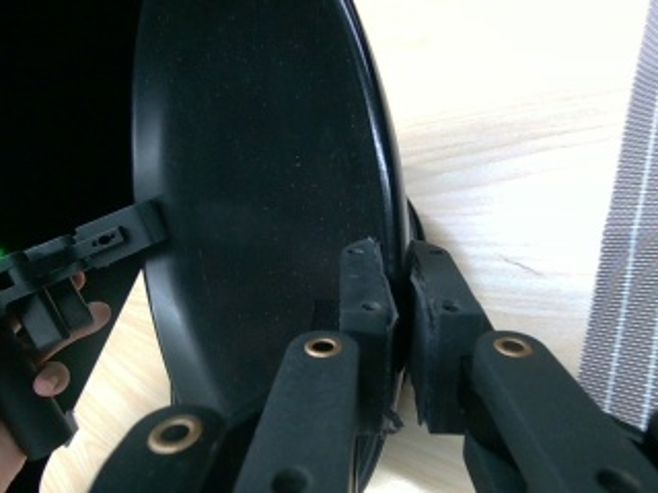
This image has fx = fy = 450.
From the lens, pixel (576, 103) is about 0.238 m away.
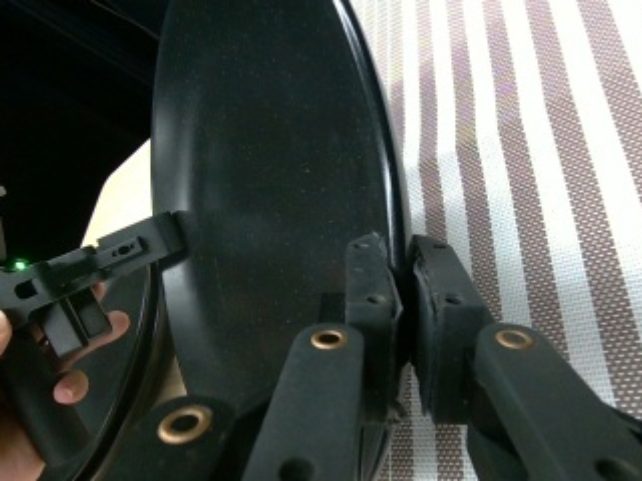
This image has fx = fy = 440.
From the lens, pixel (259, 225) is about 0.206 m away.
